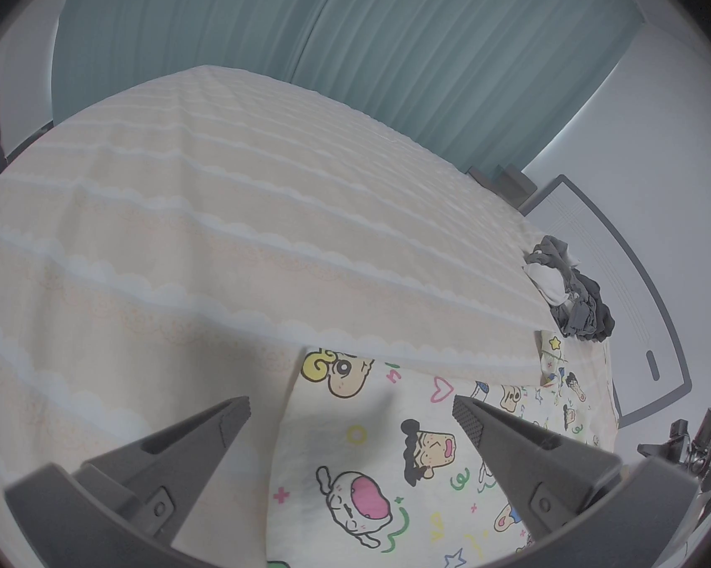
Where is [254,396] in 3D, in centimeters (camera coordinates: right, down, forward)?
(-5.6, 6.2, 10.3)

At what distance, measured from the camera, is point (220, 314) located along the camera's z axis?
0.393 feet

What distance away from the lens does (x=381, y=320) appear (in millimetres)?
179

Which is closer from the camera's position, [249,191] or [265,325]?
[265,325]

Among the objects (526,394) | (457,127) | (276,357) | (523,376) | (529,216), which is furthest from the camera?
(529,216)

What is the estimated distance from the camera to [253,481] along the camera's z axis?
76mm

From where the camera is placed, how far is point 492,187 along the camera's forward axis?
132.8 cm

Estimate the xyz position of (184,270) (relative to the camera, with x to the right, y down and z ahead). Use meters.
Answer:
(-0.116, -0.010, 0.122)

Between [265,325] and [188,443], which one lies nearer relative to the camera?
[188,443]

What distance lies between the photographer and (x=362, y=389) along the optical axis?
13.5 cm

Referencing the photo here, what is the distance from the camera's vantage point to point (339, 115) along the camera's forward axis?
1.913ft

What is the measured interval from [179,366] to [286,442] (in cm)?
7.2

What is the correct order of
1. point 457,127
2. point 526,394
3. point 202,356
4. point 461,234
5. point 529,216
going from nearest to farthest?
point 202,356, point 526,394, point 461,234, point 457,127, point 529,216

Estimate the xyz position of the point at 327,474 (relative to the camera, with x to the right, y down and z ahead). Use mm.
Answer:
(-15, 105, 94)

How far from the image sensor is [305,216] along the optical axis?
0.695ft

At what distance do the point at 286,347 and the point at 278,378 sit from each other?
0.067 feet

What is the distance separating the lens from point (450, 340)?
0.677 ft

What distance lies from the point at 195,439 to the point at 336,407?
8.7 cm

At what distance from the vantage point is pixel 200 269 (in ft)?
0.42

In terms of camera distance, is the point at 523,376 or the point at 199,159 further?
the point at 523,376

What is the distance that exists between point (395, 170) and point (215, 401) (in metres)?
0.50

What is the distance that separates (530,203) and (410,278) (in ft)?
5.51

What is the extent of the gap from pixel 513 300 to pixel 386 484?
39.4cm
